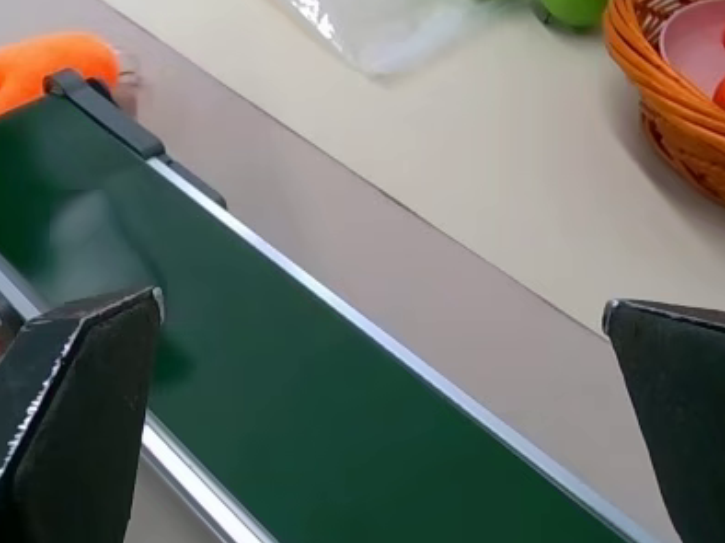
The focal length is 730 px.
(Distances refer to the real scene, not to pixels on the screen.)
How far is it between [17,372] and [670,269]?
0.388 metres

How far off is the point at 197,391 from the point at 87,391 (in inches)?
7.39

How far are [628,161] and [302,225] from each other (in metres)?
0.213

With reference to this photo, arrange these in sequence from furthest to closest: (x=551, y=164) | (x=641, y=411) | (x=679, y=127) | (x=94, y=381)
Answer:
1. (x=551, y=164)
2. (x=679, y=127)
3. (x=641, y=411)
4. (x=94, y=381)

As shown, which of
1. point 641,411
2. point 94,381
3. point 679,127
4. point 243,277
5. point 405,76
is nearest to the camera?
point 94,381

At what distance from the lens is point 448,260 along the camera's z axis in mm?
398

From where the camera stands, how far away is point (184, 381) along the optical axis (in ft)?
0.840

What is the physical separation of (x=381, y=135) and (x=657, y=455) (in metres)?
0.396

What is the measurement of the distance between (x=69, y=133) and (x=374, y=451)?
223 millimetres

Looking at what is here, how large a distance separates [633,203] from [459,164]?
105mm

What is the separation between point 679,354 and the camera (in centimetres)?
8.5

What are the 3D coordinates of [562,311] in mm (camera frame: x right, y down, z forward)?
(101, 20, 376)

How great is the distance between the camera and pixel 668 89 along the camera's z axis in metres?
0.403

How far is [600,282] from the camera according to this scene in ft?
1.286

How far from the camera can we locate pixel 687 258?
407mm

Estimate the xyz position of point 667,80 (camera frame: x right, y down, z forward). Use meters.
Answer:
(0.166, -0.105, 0.405)

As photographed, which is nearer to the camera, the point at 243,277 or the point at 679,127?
the point at 243,277

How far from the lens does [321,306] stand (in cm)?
29.0

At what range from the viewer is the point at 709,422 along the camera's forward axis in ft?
0.262

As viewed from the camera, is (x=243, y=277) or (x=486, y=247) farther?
(x=486, y=247)

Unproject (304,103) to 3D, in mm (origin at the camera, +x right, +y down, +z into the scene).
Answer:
(-39, -112, 490)

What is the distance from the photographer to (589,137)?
0.484m
